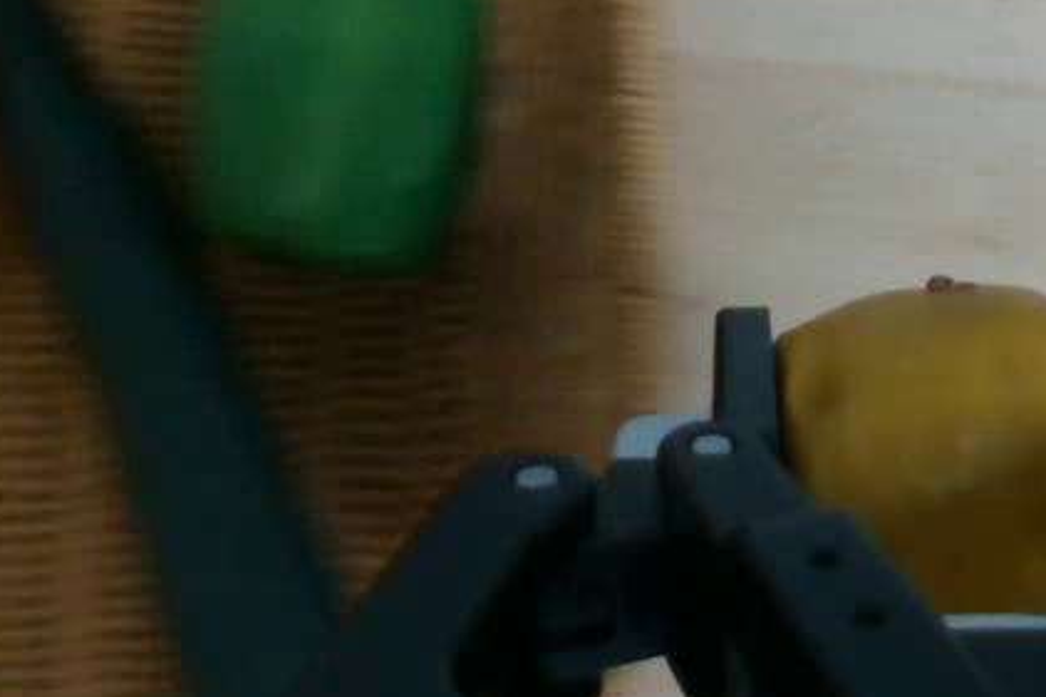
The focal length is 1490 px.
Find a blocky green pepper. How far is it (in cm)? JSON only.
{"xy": [340, 43], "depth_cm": 33.8}
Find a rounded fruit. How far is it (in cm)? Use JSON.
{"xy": [962, 415], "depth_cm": 16.4}
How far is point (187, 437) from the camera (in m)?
0.323
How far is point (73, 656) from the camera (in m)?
0.366
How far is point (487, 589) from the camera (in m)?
0.124
